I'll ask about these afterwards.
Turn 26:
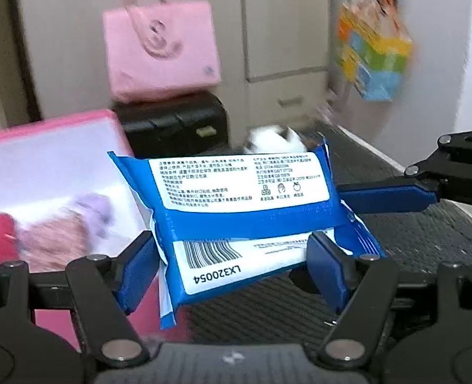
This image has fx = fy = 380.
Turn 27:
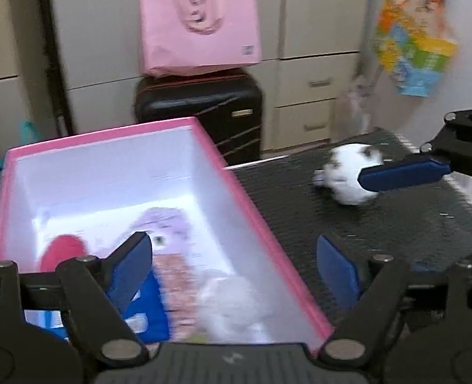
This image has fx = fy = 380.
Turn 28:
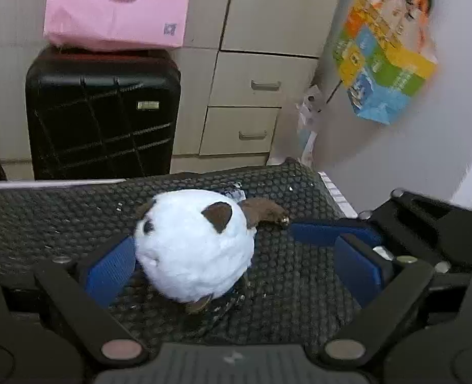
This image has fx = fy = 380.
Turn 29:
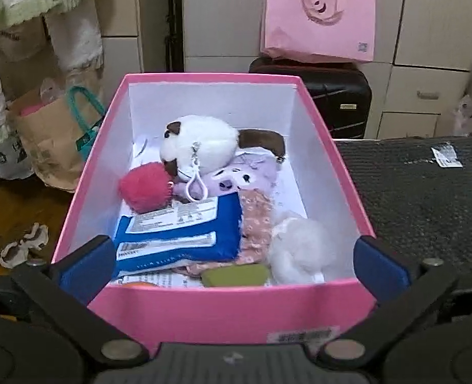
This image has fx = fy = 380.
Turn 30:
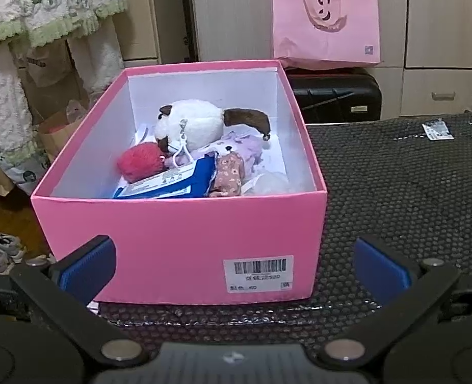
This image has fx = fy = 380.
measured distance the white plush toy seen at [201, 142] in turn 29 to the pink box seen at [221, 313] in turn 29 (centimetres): 21.0
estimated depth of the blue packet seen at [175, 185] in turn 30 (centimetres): 35.8
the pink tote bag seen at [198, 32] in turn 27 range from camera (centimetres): 94.0
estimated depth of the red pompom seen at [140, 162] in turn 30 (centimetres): 41.0
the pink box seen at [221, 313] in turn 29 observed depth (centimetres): 21.6
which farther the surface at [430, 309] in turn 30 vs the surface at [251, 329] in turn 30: surface at [251, 329] in turn 30
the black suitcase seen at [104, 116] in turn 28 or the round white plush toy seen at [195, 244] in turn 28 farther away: black suitcase
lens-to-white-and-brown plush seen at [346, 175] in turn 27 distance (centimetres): 43.1
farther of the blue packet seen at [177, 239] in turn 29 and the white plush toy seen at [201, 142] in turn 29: white plush toy
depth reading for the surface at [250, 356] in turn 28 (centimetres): 6.0
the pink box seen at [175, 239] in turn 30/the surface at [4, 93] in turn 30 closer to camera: pink box seen at [175, 239] in turn 30
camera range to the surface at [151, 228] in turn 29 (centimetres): 33.8
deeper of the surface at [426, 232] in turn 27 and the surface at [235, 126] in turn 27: surface at [235, 126] in turn 27
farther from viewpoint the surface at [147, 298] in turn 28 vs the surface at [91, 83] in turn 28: surface at [91, 83] in turn 28
